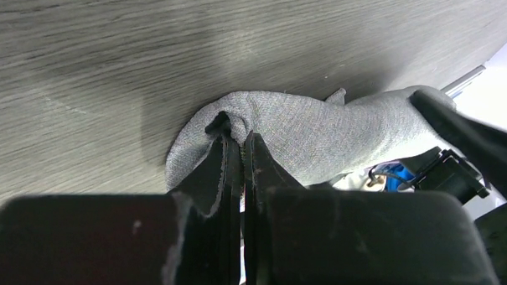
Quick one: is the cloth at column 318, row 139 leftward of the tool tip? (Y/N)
N

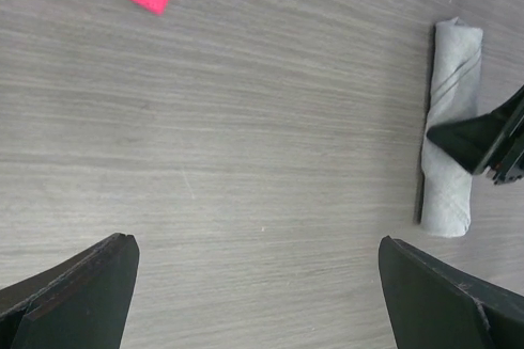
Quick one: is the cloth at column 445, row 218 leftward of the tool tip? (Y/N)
N

